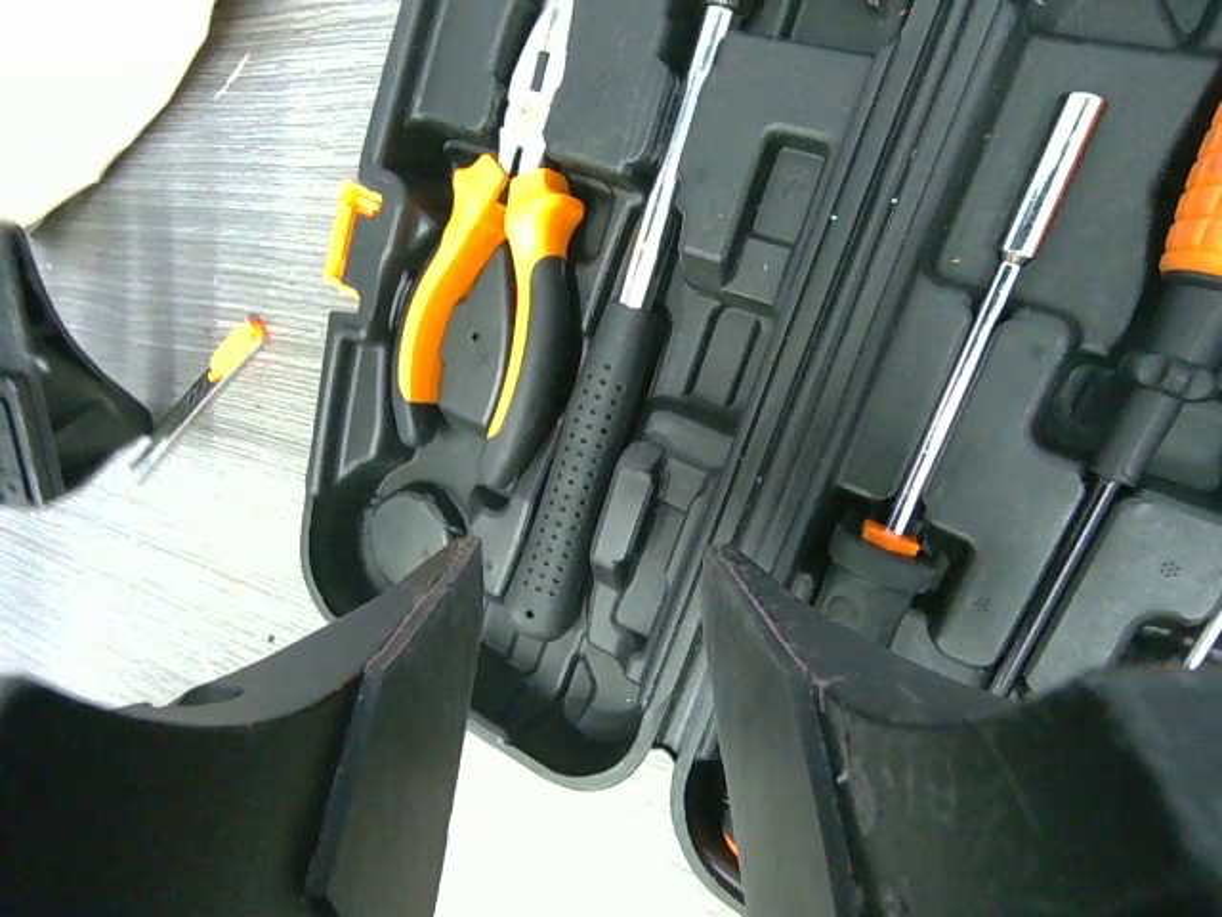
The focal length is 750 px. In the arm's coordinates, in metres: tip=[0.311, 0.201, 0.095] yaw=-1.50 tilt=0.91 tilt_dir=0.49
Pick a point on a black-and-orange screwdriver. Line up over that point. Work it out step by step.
Black-and-orange screwdriver: at (1173, 373)
Where the gripper would land: (692, 520)
Gap right in the picture: about 0.102 m
Gap up in the picture: about 0.036 m
Picture right, in the arm's axes = (cos(yaw), sin(yaw)) = (cos(-1.50), sin(-1.50)) = (0.071, -0.997)
Picture up, in the arm's axes = (-sin(yaw), cos(yaw)) = (0.997, 0.071)
Move = gap right * picture right + gap up * picture up = 0.102 * (0.071, -0.997) + 0.036 * (0.997, 0.071) = (0.043, -0.099) m
New position = tip + move = (0.311, 0.201) + (0.043, -0.099) = (0.354, 0.102) m
Length of the move = sqrt(0.043^2 + (-0.099)^2) = 0.108 m
Lined up already (within 0.02 m)? 0.108 >= 0.02, so no
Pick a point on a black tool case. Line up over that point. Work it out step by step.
Black tool case: at (871, 132)
Where the gripper would land: (692, 520)
Gap right in the picture: about 0.044 m
Gap up in the picture: about 0.089 m
Picture right, in the arm's axes = (cos(yaw), sin(yaw)) = (cos(-1.50), sin(-1.50)) = (0.071, -0.997)
Picture up, in the arm's axes = (-sin(yaw), cos(yaw)) = (0.997, 0.071)
Move = gap right * picture right + gap up * picture up = 0.044 * (0.071, -0.997) + 0.089 * (0.997, 0.071) = (0.092, -0.038) m
New position = tip + move = (0.311, 0.201) + (0.092, -0.038) = (0.403, 0.163) m
Length of the move = sqrt(0.092^2 + (-0.038)^2) = 0.100 m
Lined up already (within 0.02 m)? 0.100 >= 0.02, so no
